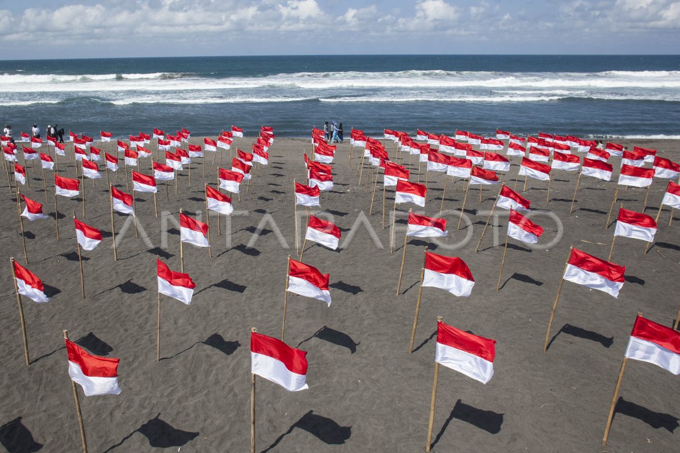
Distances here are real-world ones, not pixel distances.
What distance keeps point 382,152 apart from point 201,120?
2818 centimetres

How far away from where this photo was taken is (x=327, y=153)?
21255 millimetres

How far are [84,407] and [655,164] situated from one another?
19602mm

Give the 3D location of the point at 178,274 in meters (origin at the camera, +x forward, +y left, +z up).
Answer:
(9.59, 3.29, -0.97)

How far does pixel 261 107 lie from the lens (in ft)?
173

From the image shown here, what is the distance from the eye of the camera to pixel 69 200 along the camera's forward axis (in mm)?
19053

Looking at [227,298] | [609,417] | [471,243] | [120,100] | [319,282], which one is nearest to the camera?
[609,417]

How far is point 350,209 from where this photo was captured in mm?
18681

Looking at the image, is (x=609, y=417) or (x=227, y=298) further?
(x=227, y=298)

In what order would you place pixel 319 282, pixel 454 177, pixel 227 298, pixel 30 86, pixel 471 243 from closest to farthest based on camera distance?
pixel 319 282 < pixel 227 298 < pixel 471 243 < pixel 454 177 < pixel 30 86

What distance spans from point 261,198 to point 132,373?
11510 mm

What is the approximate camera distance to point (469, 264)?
14.0m

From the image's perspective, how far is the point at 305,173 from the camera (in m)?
24.1

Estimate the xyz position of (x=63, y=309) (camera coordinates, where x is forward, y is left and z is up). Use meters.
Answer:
(11.34, 6.64, -1.99)

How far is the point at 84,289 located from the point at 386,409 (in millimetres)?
8444

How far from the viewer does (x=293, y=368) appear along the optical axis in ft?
23.1

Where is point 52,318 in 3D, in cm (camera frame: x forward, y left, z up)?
(1094, 667, -214)

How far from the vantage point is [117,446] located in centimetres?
760

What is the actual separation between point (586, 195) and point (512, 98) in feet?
152

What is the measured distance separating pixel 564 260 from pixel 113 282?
12921 mm

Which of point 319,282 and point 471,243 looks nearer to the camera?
point 319,282

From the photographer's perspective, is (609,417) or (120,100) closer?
(609,417)

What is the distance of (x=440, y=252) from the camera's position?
14.9 meters
